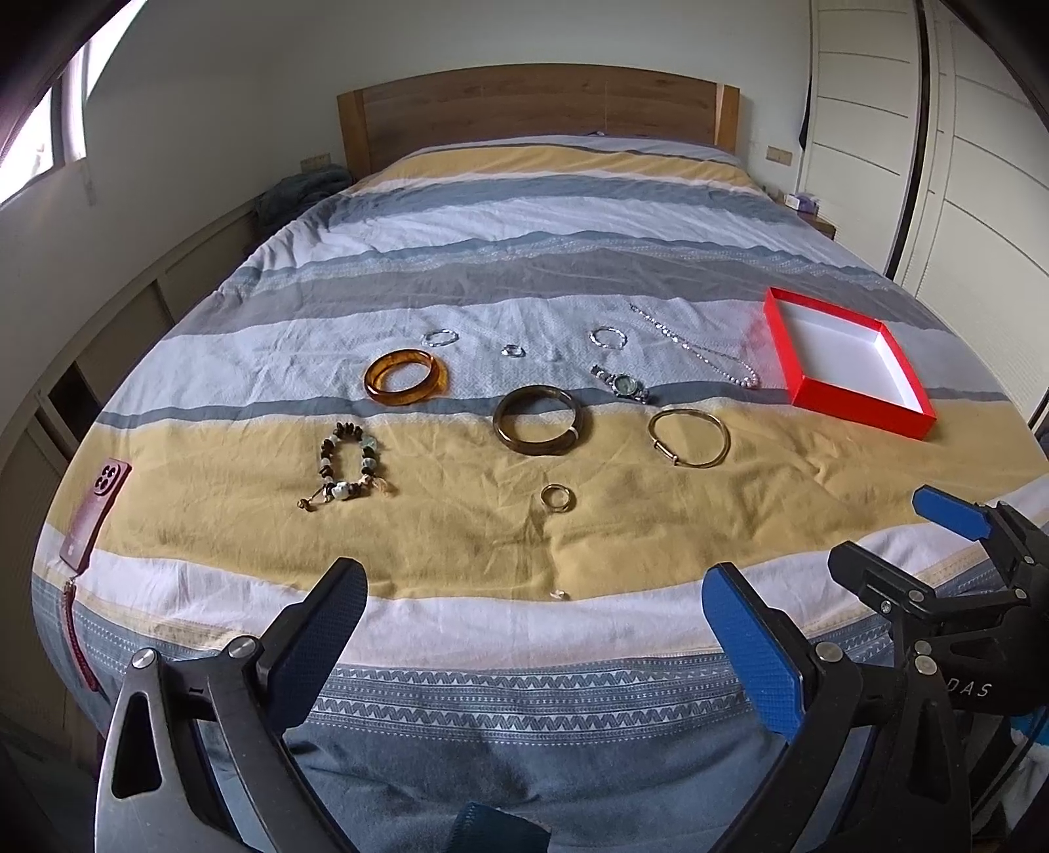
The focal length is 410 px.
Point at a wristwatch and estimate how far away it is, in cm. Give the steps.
Position in the image: (624, 386)
Opposite edges: (596, 377), (648, 393)
Size in the image = √((648 - 596)² + (393 - 377)²) = 54 px
Physical size ≈ 5.1 cm
Depth = focal length · physical size / size in the image = 410 · 5.1 / 54 = 38.7 cm
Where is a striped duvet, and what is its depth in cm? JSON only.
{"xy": [467, 685], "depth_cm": 18.1}
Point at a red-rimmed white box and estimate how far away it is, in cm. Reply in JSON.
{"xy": [843, 362], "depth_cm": 40.3}
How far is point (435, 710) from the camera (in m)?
0.167
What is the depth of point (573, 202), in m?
0.839
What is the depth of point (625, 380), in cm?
37.2
